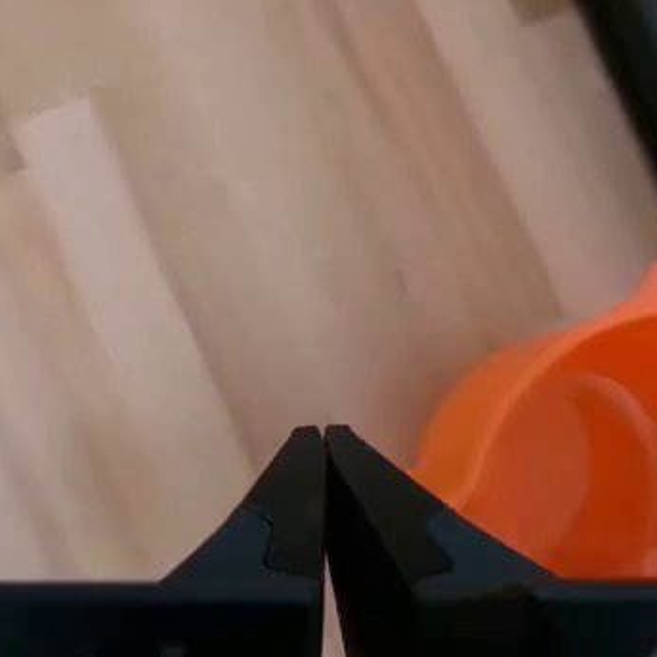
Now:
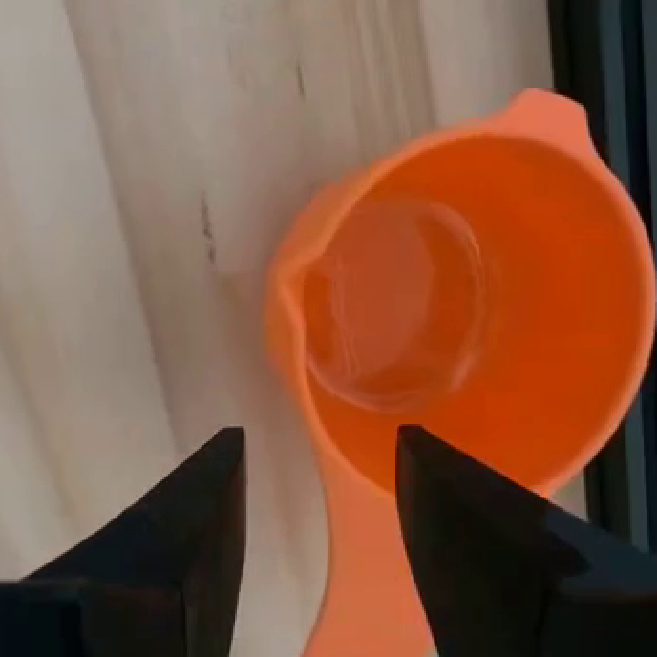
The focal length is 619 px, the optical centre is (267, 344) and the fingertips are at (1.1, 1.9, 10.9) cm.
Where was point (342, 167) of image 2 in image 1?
[464, 354]
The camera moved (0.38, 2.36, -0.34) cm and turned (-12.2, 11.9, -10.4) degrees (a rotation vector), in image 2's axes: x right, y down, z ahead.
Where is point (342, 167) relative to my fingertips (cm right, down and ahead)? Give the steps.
Same point in image 1: (464, 354)
Lens distortion: small
Corrected for the turn = (464, 354) rotated by (12.2, -11.9, 10.4) degrees = (338, 247)
Shift in y = 247 − 167 = 80 px
Pixels from centre = 247 − 344 = -97 px
Depth = (focal length × move down − pixels from centre × move ahead) ÷ shift = (619 × 2.36 − (-97) × (-0.34)) ÷ 80 = (1460.84 − 32.98) ÷ 80 = 1427.86 ÷ 80 = 17.8 cm
Right of the camera = (x − centre x) × depth ÷ focal length = (342 − 267) × 17.8 ÷ 619 = 2.2 cm
Down from the camera = (y − centre y) × depth ÷ focal length = (167 − 344) × 17.8 ÷ 619 = -5.1 cm
From the fingertips = (right, down, depth) − fingertips = (2.2, -5.1, 17.8) − (1.1, 1.9, 10.9) = (1.1, -7.0, 6.9) cm
If I closed now, would that point be between the fingertips? no
